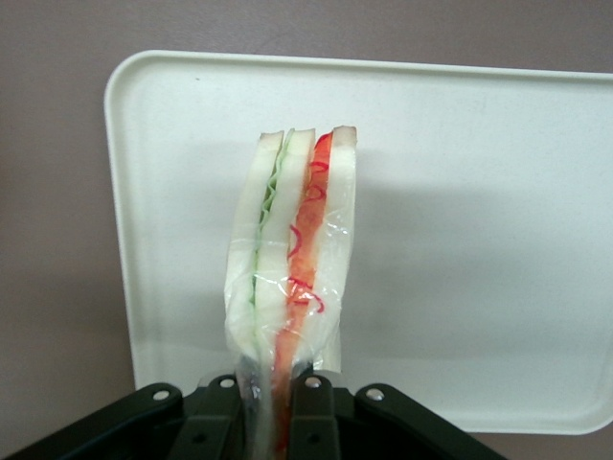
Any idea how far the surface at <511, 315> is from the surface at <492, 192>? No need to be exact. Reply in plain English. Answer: The vector from the surface at <511, 315> to the surface at <492, 192> has a length of 10 centimeters.
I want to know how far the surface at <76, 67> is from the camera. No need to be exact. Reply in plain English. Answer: The depth of the surface at <76, 67> is 23 centimeters.
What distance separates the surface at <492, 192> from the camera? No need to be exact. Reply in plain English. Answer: The estimated depth of the surface at <492, 192> from the camera is 25 centimeters.
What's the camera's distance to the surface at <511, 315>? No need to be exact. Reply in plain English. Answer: The range from the camera to the surface at <511, 315> is 27 centimeters.
